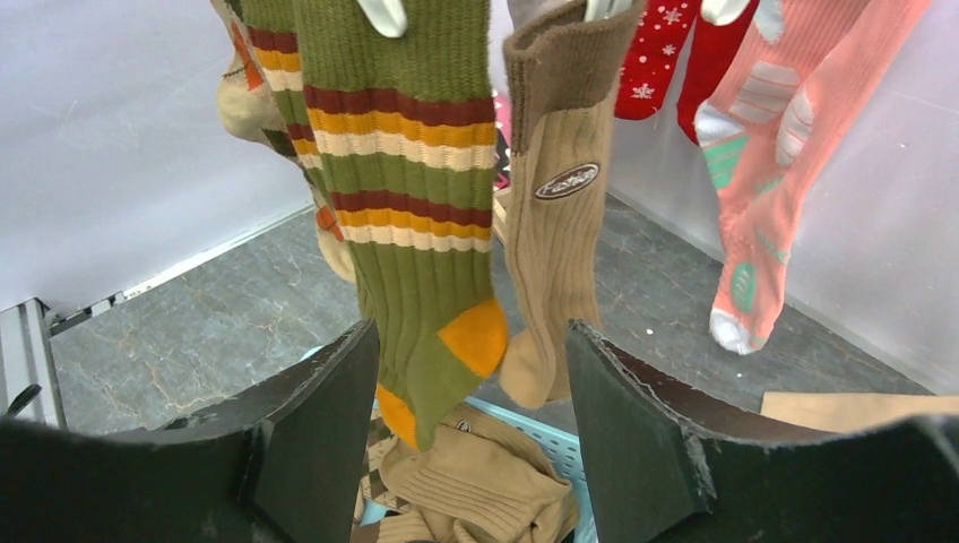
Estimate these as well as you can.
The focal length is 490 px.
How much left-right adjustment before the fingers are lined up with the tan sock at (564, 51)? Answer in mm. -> Right: 25mm.
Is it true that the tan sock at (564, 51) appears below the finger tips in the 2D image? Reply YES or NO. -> NO.
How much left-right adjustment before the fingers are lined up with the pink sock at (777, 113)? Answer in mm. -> Right: 261mm.
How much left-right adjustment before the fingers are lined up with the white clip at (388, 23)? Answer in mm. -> Left: 28mm.
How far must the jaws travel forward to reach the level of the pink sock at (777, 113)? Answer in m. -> 0.290m.
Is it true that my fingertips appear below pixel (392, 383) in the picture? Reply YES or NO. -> NO.
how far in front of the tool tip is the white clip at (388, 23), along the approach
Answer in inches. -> 3.3in.
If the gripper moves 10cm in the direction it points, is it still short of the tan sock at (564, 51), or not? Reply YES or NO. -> NO.
